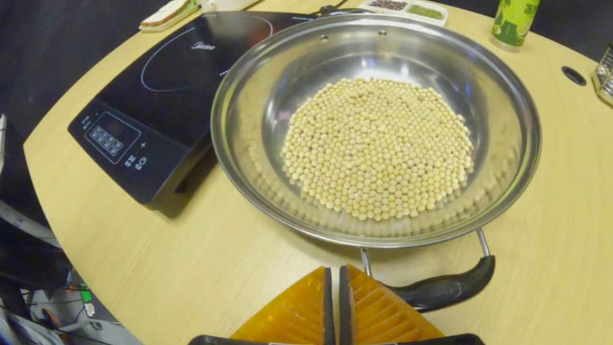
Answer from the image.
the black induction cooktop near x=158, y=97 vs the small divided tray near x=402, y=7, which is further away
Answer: small divided tray
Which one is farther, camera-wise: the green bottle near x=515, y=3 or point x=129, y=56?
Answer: point x=129, y=56
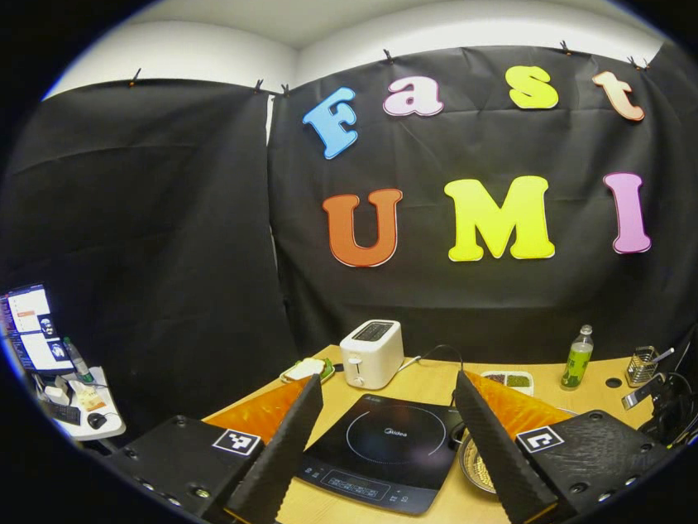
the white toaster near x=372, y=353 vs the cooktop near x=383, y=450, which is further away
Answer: white toaster
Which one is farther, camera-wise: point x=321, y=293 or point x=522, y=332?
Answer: point x=321, y=293
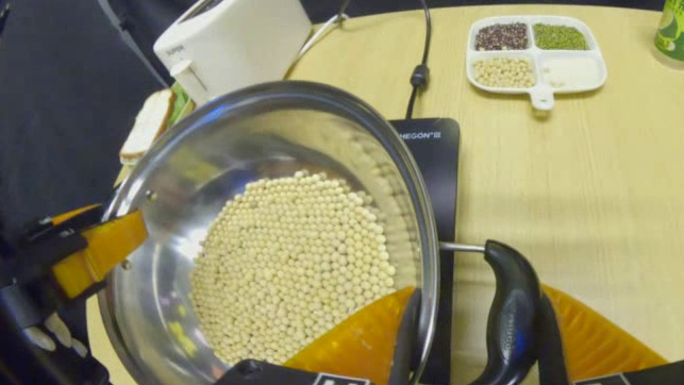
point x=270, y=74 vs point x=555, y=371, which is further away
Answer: point x=270, y=74
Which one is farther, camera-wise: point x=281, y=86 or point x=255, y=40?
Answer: point x=255, y=40
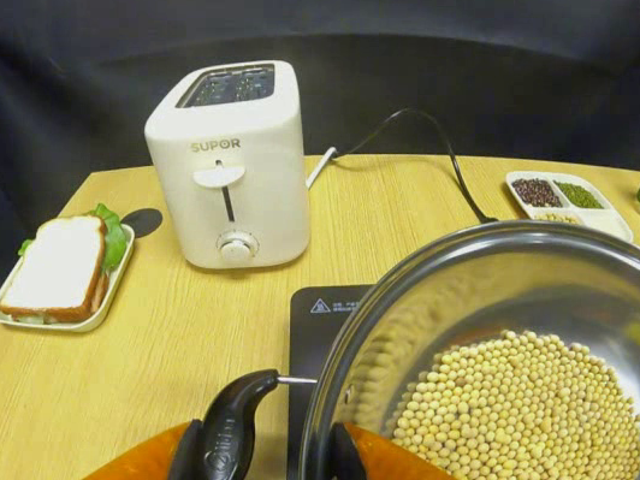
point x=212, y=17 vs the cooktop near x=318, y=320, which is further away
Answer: point x=212, y=17
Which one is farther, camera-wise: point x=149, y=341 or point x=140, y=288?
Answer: point x=140, y=288
